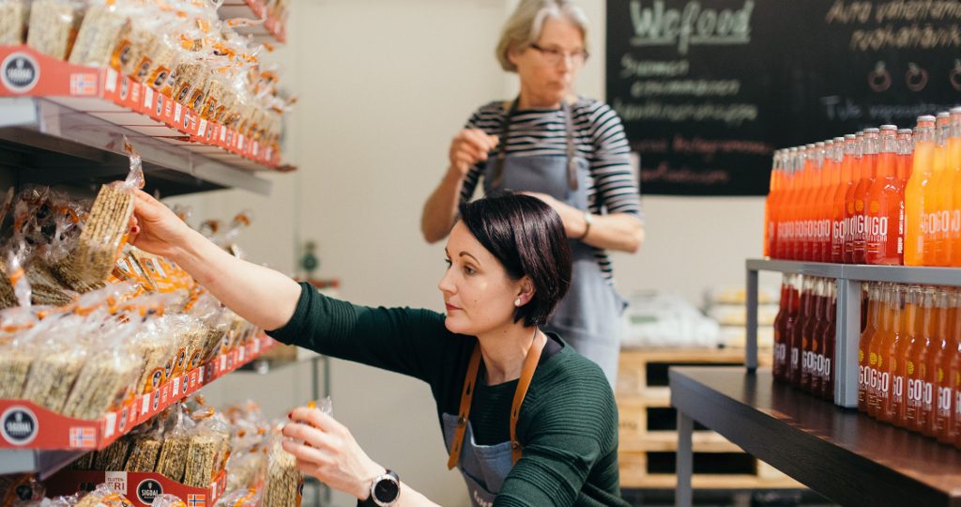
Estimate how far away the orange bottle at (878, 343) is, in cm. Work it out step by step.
Endpoints: (888, 285), (869, 411)
Physical span ≈ 26.8 cm
Span in the image = sqrt((888 - 869)^2 + (411 - 285)^2) = 127 px
Focal length ≈ 910 px
Distance from the camera = focal length * physical span / span in the image = 910 * 26.8 / 127 = 192.0 cm
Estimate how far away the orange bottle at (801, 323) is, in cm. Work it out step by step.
Endpoints: (810, 278), (791, 384)
Physical span ≈ 27.6 cm
Span in the image = sqrt((810 - 791)^2 + (384 - 278)^2) = 108 px
Distance from the camera = focal length * physical span / span in the image = 910 * 27.6 / 108 = 232.6 cm
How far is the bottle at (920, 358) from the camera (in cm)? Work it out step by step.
Endpoints: (927, 286), (911, 428)
Physical span ≈ 27.9 cm
Span in the image = sqrt((927 - 911)^2 + (428 - 286)^2) = 143 px
Distance from the camera = focal length * physical span / span in the image = 910 * 27.9 / 143 = 177.5 cm
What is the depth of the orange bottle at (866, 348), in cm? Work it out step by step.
Endpoints: (875, 282), (860, 410)
Physical span ≈ 27.9 cm
Span in the image = sqrt((875 - 860)^2 + (410 - 282)^2) = 129 px
Distance from the camera = focal length * physical span / span in the image = 910 * 27.9 / 129 = 196.8 cm
